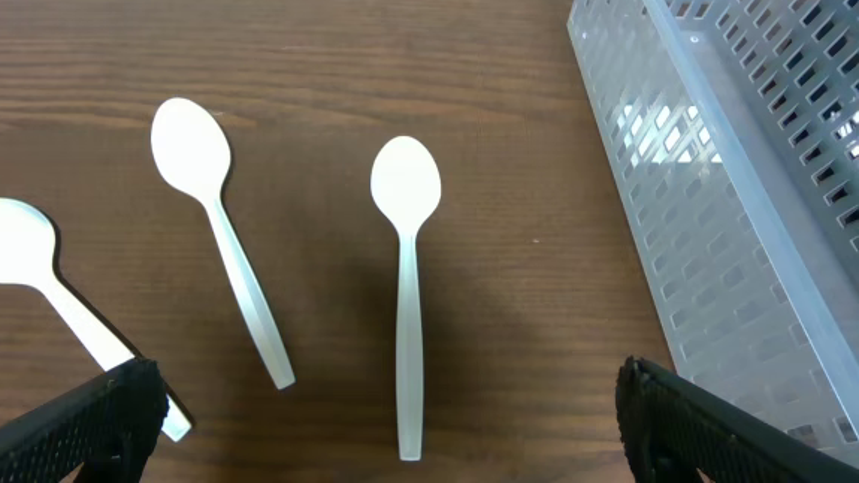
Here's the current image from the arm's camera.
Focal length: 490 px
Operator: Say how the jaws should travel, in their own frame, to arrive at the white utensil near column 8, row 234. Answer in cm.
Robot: Shift 18.3 cm to the left, 3.9 cm down and 13.5 cm forward.
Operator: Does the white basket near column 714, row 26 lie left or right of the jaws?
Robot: That's right.
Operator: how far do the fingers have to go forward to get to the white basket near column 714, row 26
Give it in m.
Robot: Estimated 0.292 m.
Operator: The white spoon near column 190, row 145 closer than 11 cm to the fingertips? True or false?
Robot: false
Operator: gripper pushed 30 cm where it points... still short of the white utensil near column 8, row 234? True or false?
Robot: false
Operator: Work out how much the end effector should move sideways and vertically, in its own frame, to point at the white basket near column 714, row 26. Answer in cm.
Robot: In gripper coordinates, pointing the fingers straight at the white basket near column 714, row 26 calls for a shift of 23.3 cm to the right and 4.3 cm up.
